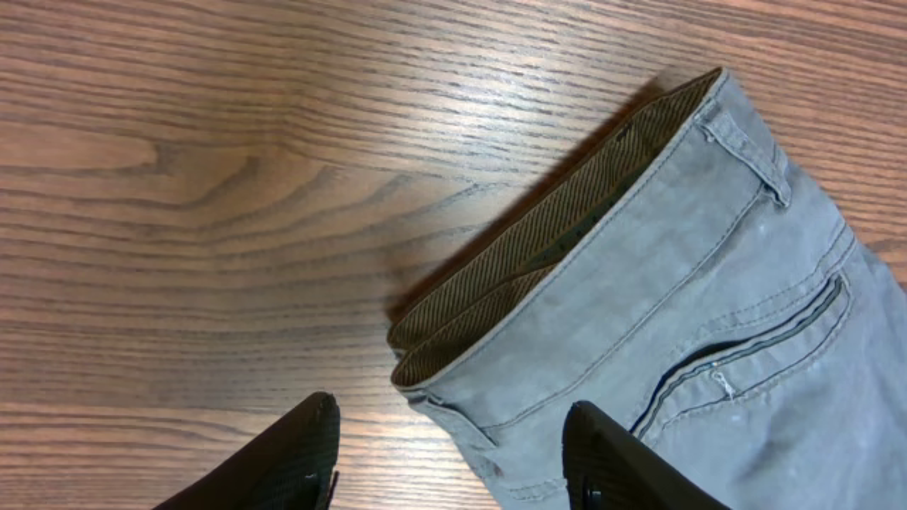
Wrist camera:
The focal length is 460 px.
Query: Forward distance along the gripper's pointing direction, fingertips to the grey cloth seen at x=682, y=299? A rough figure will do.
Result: 4 in
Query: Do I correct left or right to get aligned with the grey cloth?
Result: right
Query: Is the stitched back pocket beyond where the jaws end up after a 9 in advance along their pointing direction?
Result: nope
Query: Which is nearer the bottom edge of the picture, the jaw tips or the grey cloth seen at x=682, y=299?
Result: the jaw tips
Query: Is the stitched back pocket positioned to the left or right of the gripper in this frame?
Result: right
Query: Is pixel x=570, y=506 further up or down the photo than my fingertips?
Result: down
